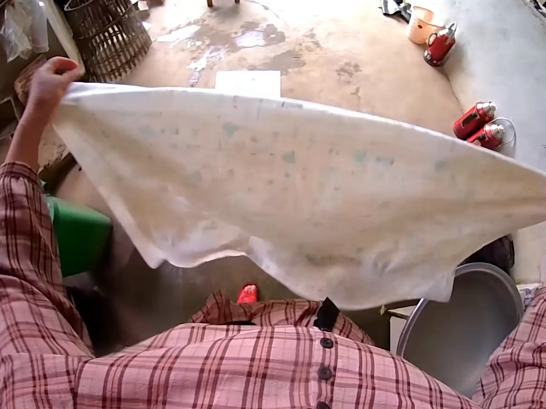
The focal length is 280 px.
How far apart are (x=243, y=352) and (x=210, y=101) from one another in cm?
27.5

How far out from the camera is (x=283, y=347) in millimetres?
216

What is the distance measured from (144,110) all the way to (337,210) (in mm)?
318

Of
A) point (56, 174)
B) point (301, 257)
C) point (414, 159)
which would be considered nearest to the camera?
point (414, 159)

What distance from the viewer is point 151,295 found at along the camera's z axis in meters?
1.368

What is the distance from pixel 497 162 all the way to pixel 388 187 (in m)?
0.182

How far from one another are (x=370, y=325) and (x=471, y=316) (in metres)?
0.527

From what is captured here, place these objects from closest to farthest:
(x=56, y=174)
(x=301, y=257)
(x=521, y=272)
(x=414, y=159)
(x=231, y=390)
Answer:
1. (x=231, y=390)
2. (x=414, y=159)
3. (x=301, y=257)
4. (x=521, y=272)
5. (x=56, y=174)

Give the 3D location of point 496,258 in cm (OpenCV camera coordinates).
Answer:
(118.8, 28.7, 111.2)

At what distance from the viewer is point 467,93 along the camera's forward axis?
5.001ft

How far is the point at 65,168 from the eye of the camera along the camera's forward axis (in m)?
1.494

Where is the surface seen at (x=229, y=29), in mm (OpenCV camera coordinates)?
(-378, -1372, 1864)

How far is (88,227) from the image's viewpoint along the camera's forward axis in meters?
1.003

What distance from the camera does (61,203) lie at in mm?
919

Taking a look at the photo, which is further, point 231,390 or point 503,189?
point 503,189

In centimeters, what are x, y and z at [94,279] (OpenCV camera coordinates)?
(-104.2, 41.7, 131.7)

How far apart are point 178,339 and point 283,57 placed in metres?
1.885

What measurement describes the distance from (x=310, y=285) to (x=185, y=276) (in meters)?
0.850

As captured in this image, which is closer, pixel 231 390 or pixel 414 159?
pixel 231 390

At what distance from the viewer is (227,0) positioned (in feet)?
6.484

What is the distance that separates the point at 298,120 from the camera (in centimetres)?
32.3

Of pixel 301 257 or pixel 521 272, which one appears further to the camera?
pixel 521 272

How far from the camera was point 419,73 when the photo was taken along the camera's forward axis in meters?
1.677
